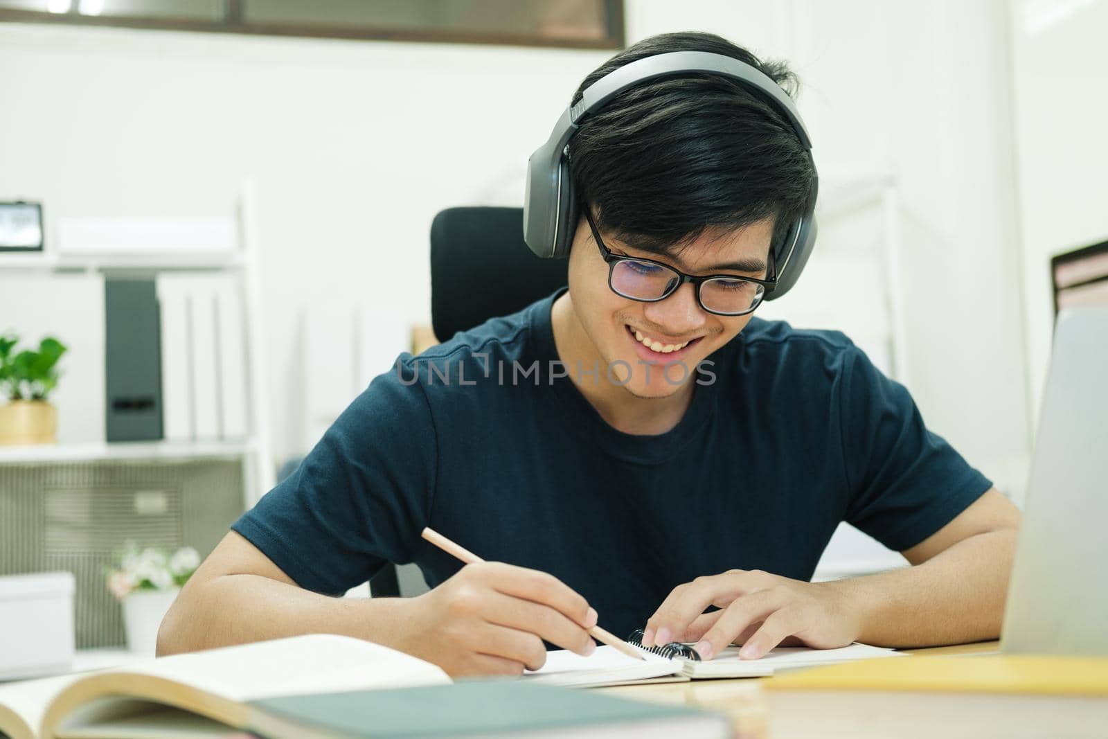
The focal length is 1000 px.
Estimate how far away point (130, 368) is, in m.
2.00
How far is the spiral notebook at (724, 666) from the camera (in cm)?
71.8
